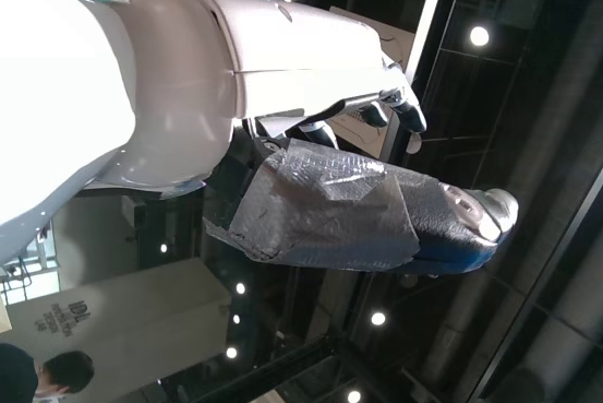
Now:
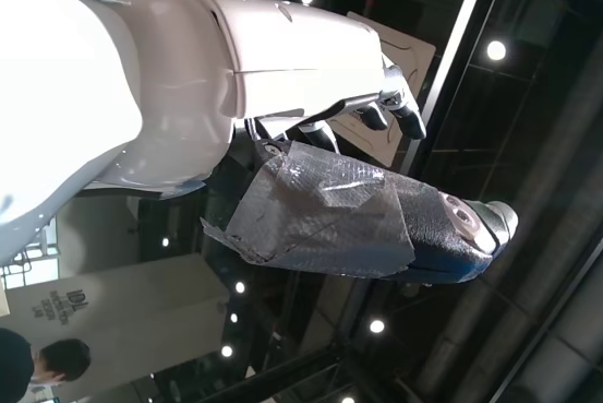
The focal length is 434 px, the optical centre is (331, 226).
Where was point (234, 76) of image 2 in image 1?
moved
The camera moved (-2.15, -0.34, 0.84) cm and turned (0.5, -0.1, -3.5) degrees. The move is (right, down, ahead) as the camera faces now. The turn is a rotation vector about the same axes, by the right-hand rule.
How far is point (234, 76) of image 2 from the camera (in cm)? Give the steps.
In image 1: it moved, so can't triangulate
Depth ≈ 14.7 cm
